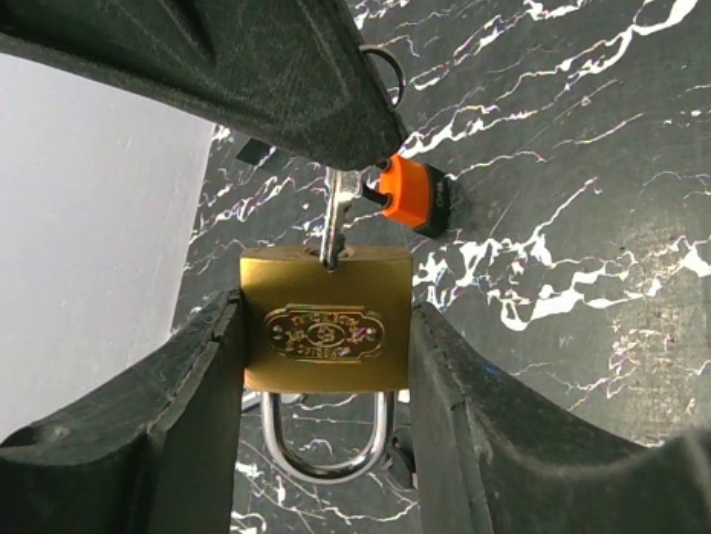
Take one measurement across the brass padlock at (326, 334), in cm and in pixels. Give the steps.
Actual size ≈ 2.7 cm
Edge pixels: (326, 268), (326, 392)
Apparent size = 392 - 268 = 124 px
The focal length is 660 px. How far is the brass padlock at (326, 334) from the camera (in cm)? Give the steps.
Depth = focal length · actual size / apparent size = 660 · 2.7 / 124 = 14.4 cm
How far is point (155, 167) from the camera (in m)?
0.792
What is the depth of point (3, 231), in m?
0.677
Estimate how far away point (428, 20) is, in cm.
51.4
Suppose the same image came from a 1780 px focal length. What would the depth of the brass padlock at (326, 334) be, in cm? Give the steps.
Depth = focal length · actual size / apparent size = 1780 · 2.7 / 124 = 38.8 cm
